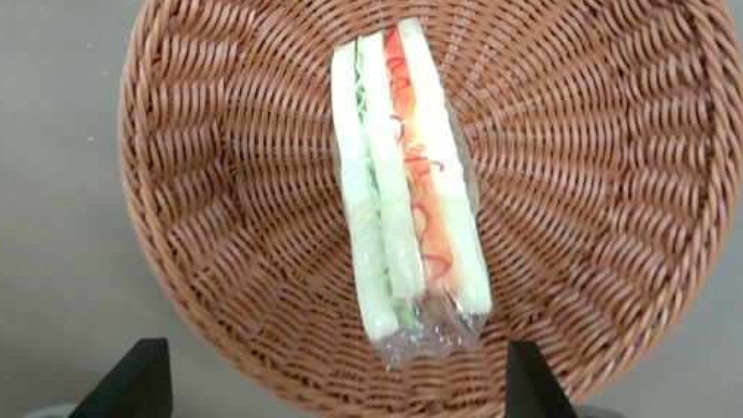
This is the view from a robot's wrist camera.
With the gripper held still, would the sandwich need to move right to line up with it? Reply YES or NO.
NO
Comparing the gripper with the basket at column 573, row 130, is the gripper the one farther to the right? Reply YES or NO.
NO
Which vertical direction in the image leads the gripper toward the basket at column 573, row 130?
up
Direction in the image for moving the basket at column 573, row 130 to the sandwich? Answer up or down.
down
